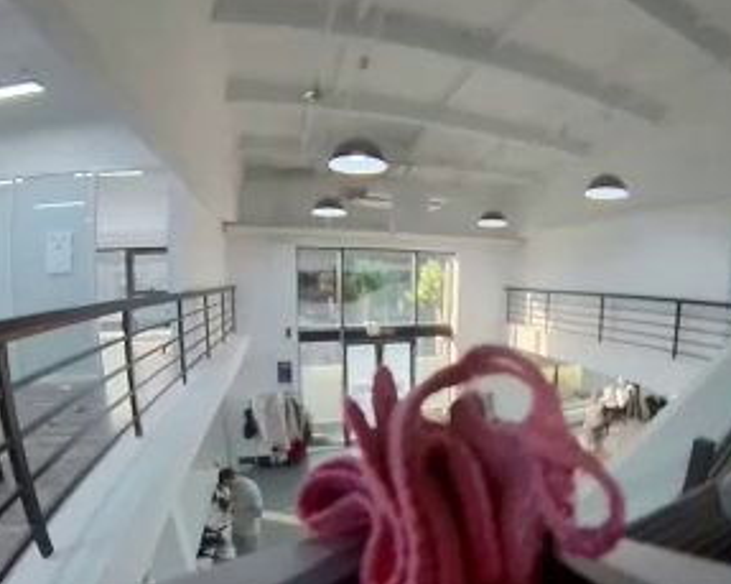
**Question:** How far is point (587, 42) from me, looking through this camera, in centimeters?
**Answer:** 327cm

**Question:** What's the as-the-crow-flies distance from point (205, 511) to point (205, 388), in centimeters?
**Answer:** 118cm

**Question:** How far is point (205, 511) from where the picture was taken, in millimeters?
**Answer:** 3300mm

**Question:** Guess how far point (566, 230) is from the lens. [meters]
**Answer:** 6.47m

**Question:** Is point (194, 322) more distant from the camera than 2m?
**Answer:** yes

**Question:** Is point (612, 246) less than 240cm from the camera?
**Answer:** no

